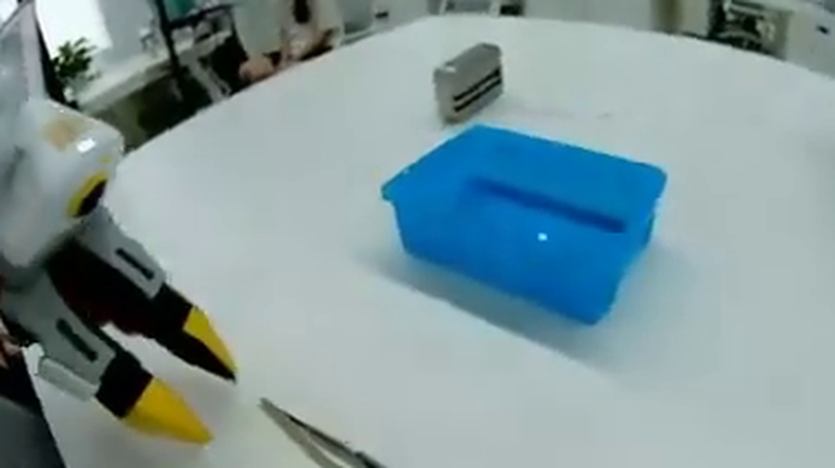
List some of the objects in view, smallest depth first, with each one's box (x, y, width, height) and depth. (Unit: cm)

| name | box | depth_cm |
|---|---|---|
| blue plastic bin | [382, 125, 284, 198] | 33.2 |
| green potted plant | [51, 37, 46, 60] | 206.2 |

